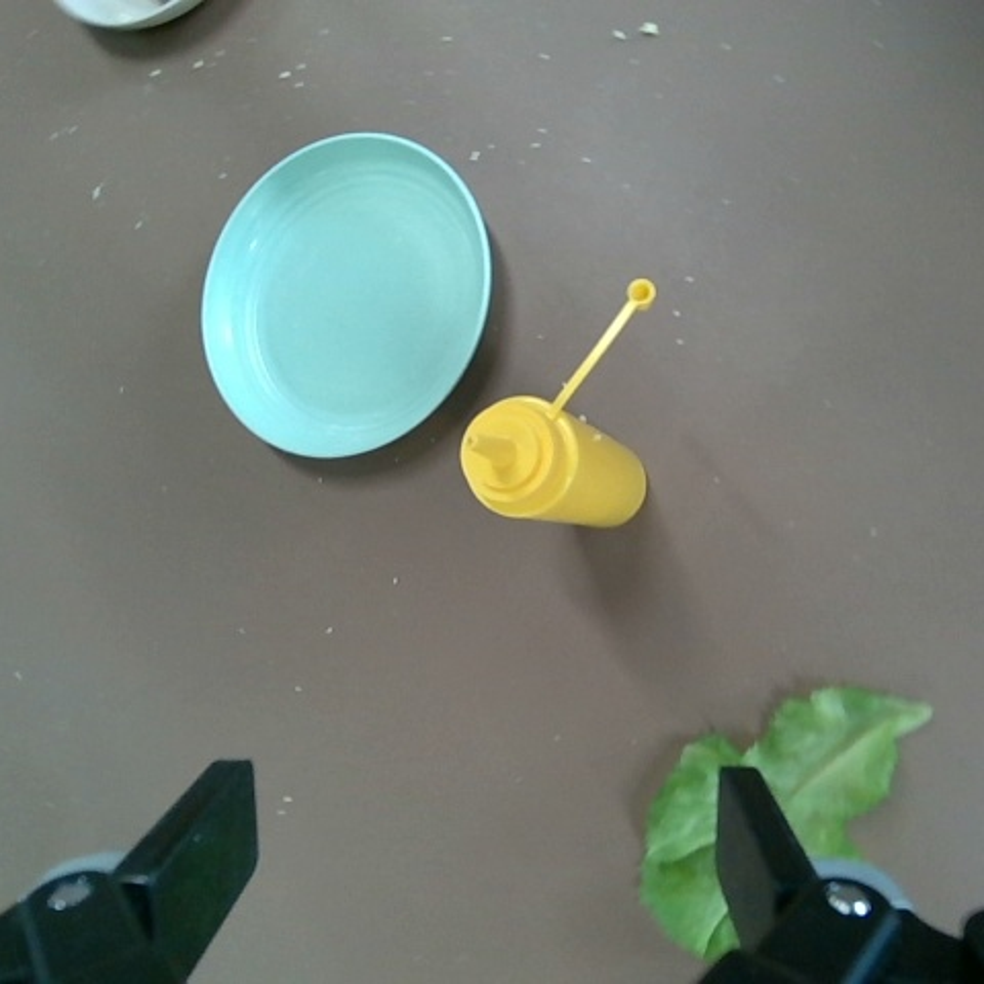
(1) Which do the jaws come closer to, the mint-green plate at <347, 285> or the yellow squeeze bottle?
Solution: the yellow squeeze bottle
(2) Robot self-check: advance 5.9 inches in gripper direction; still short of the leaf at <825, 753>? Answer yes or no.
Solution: yes
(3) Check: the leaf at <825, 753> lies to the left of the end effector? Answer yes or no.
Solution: no
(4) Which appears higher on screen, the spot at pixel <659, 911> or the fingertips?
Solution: the fingertips
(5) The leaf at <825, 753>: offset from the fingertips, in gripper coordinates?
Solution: right: 5.9 inches, down: 3.6 inches, forward: 8.4 inches
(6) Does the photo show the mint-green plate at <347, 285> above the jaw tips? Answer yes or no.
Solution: yes
